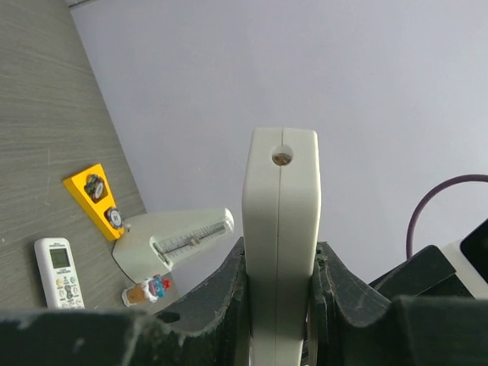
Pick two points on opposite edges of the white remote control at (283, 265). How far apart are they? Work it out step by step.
Real size ≈ 1.9 cm
Edges: (246, 265), (313, 265)
Apparent size = 313 - 246 = 67 px
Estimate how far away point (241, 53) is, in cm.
78.6
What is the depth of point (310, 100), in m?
0.800
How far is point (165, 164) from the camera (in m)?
0.822
